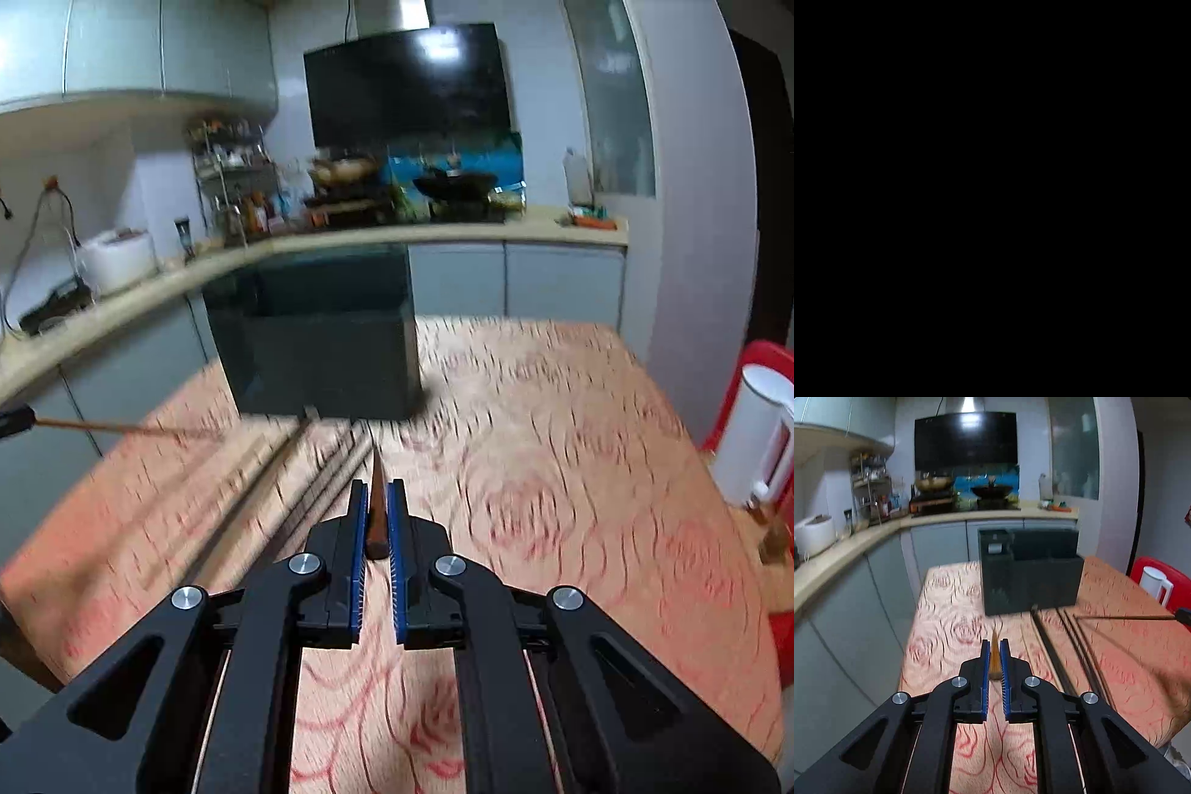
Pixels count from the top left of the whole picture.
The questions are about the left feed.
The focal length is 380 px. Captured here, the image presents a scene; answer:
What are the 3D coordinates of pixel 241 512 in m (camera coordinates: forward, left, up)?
(0.282, 0.128, -0.096)

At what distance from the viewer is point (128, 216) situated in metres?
1.04

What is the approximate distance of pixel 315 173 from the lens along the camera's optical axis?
121.4 cm

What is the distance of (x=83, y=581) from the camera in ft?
0.68

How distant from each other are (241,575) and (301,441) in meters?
0.16

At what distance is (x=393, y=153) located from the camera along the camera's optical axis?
55.94 inches

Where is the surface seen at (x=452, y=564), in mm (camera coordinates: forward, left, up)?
(79, -13, -38)

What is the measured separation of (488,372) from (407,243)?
0.80 meters

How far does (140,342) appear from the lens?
2.463 feet

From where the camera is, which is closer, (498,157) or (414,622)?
(414,622)

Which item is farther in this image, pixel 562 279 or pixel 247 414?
pixel 562 279

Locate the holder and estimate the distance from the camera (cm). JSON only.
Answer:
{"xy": [320, 355], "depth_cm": 35.0}

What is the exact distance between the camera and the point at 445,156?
137.8cm

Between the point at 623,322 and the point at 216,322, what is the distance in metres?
1.11

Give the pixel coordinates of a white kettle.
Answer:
(765,440)

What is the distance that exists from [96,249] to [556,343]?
4.170 ft

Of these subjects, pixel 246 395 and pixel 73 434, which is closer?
pixel 246 395

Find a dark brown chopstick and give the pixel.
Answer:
[376,513]

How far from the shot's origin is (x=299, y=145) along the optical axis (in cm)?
147.7

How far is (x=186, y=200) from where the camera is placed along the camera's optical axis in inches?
47.35
